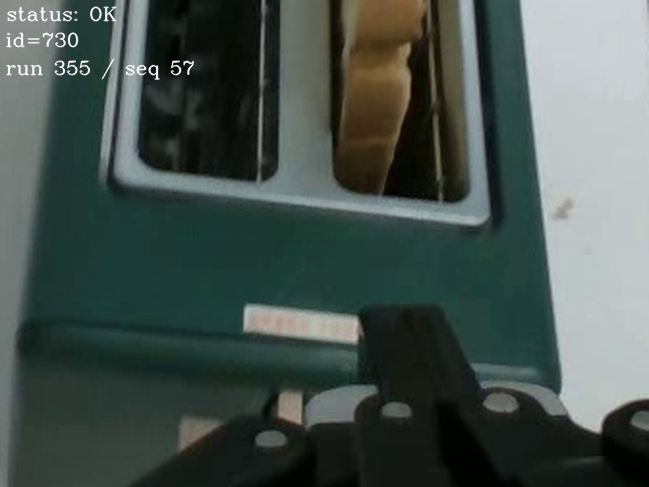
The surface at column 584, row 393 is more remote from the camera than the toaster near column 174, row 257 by 0.194 metres.
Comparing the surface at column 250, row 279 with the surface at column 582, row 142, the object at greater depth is the surface at column 582, row 142.
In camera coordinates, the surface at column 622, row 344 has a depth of 0.470 metres.
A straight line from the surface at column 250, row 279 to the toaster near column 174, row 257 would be 0.018 metres long.
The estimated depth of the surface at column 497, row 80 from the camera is 0.309 metres.
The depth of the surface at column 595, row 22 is 0.546 metres.
